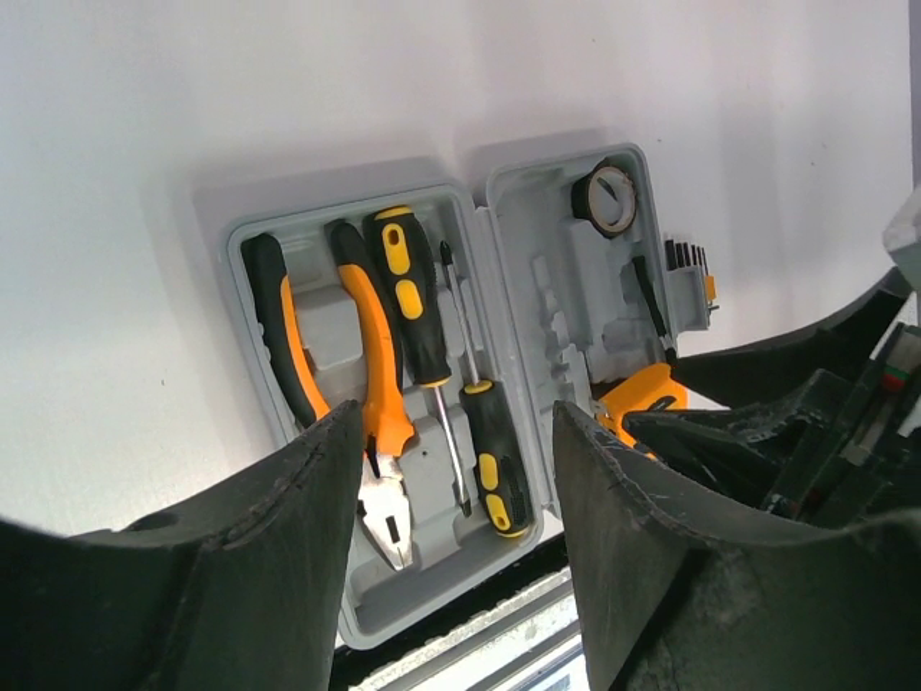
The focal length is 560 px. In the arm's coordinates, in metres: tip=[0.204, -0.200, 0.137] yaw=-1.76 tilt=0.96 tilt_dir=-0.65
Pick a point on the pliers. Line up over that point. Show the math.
Pliers: at (389, 428)
Spot straight below the gripper: (321, 378)
Offset right in the image ≈ 0.027 m
Offset up in the image ≈ -0.023 m
Image right, in the arm's axes = (cos(yaw), sin(yaw)) = (cos(-1.76), sin(-1.76)) = (-0.188, -0.982)
Image up, in the arm's axes = (-sin(yaw), cos(yaw)) = (0.982, -0.188)
Move = offset right · image right + offset up · image up = 0.027 · (-0.188, -0.982) + (-0.023) · (0.982, -0.188) = (-0.028, -0.022) m
Goal = tip + move = (0.204, -0.200) + (-0.028, -0.022) = (0.176, -0.222) m
Length of the move = √((-0.028)² + (-0.022)²) = 0.036 m
Lined up before the move (within 0.02 m)? 0.036 ≥ 0.02, so no
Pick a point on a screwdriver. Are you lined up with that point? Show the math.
Screwdriver: at (504, 495)
Spot straight below the gripper: (321, 378)
Offset right in the image ≈ 0.089 m
Offset up in the image ≈ -0.065 m
Image right, in the arm's axes = (cos(yaw), sin(yaw)) = (cos(-1.76), sin(-1.76)) = (-0.188, -0.982)
Image up, in the arm's axes = (-sin(yaw), cos(yaw)) = (0.982, -0.188)
Move = offset right · image right + offset up · image up = 0.089 · (-0.188, -0.982) + (-0.065) · (0.982, -0.188) = (-0.081, -0.075) m
Goal = tip + move = (0.204, -0.200) + (-0.081, -0.075) = (0.123, -0.275) m
Length of the move = √((-0.081)² + (-0.075)²) = 0.110 m
Lined up (within 0.02 m)? 0.110 ≥ 0.02, so no
